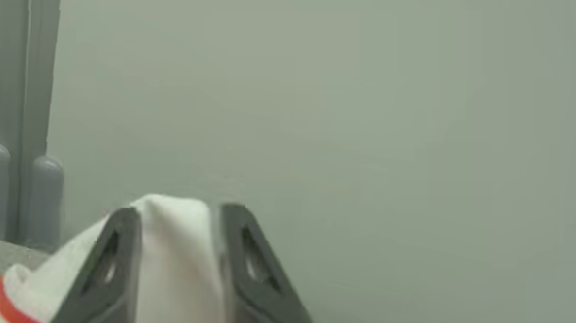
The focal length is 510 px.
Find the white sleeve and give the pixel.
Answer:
[173,277]

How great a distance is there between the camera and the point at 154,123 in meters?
0.539

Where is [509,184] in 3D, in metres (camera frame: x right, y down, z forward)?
(0.219, 0.025, 0.579)

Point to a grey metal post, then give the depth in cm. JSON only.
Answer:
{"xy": [24, 20], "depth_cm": 47.6}

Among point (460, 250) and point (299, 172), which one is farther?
point (460, 250)

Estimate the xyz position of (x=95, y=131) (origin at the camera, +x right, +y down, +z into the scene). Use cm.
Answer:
(-21.3, -3.5, 54.3)

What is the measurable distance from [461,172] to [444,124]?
5.9cm

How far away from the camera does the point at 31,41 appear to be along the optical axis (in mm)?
487

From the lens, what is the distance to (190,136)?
548 mm

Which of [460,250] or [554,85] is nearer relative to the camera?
[554,85]

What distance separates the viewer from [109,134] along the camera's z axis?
1.789 feet

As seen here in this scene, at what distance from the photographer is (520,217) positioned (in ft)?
1.969

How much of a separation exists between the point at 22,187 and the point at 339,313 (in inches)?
17.13

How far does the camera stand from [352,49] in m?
0.502

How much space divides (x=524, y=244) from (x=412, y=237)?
115 millimetres

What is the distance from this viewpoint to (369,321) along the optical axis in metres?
0.682

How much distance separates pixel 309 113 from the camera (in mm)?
535

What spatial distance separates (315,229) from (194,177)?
15.4cm

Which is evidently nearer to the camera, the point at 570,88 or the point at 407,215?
the point at 570,88
